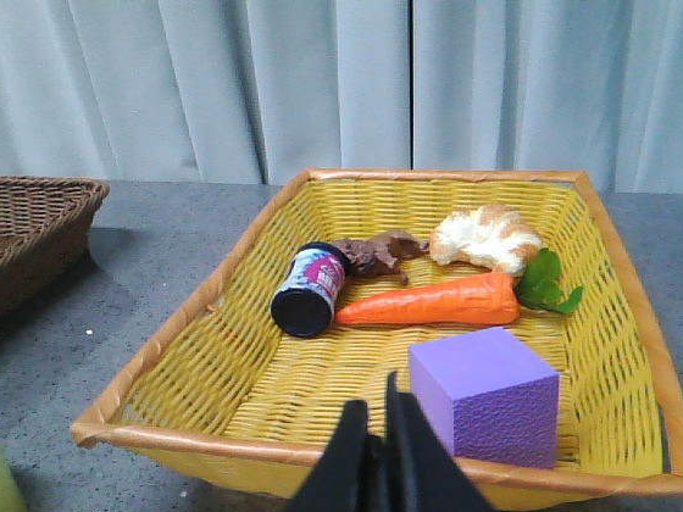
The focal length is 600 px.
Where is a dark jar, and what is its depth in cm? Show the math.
Position in the image: (305, 299)
Endpoints: (286, 277), (334, 301)
Size in pixels = sqrt((334 - 286)**2 + (301 - 277)**2) = 54 px
Physical size ~ 4.0 cm
Distance from the camera = focal length * physical size / size in pixels = 600 * 4.0 / 54 = 44.4 cm
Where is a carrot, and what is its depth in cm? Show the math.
Position in the image: (484, 299)
Endpoints: (367, 298), (516, 298)
Size in pixels = 516 - 367 = 149 px
Physical size ~ 11.4 cm
Distance from the camera = focal length * physical size / size in pixels = 600 * 11.4 / 149 = 45.9 cm
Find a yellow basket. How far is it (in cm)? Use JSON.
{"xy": [232, 401], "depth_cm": 38.9}
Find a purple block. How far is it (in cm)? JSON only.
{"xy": [487, 393], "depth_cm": 29.1}
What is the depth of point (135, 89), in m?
0.742
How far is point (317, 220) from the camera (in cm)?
58.9
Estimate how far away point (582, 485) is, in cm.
25.3
